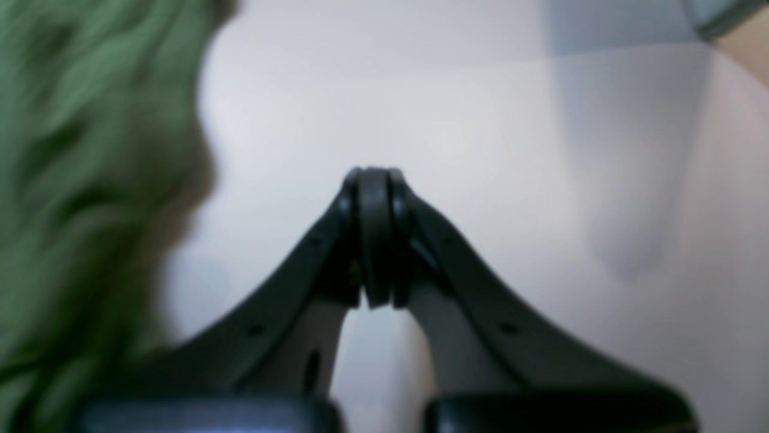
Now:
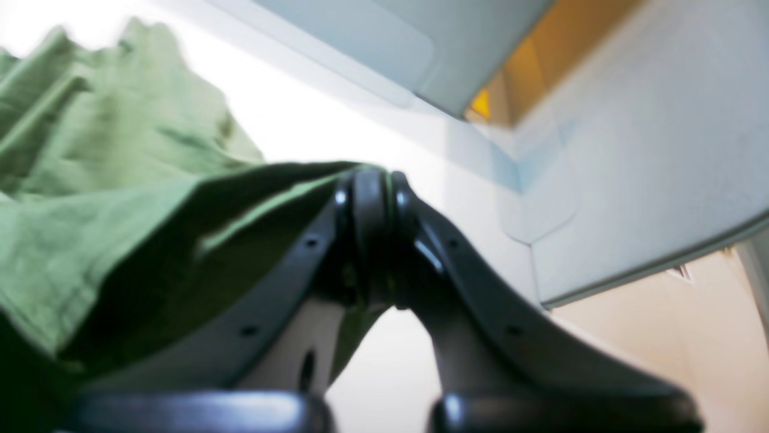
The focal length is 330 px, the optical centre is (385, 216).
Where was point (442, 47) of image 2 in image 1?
out of view
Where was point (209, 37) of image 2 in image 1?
out of view
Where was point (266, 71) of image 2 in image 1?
out of view
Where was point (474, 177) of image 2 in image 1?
out of view
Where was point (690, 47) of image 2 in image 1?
out of view
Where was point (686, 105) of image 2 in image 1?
out of view
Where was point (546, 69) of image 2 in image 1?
out of view
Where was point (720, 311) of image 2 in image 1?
out of view
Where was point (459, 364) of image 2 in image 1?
on the gripper
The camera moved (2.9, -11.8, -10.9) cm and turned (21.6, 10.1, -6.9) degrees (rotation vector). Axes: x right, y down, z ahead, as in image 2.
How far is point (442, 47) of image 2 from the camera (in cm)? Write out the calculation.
Same point in image 1: out of view, so can't triangulate
Depth by eye ≈ 52.9 cm
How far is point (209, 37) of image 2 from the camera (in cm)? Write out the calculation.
Same point in image 1: out of view, so can't triangulate
Depth by eye ≈ 42.8 cm
